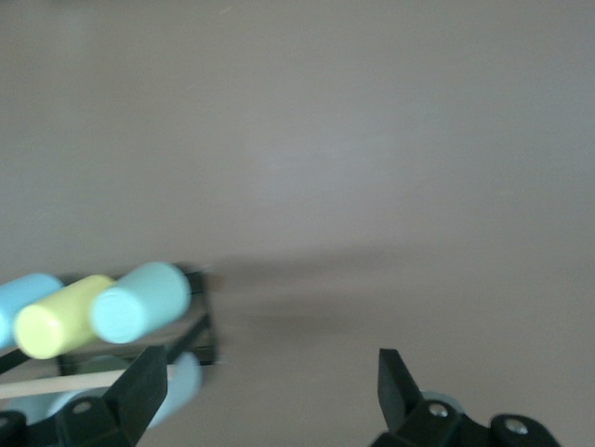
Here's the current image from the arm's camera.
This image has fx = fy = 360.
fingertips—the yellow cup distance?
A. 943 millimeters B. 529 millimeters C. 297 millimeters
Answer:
C. 297 millimeters
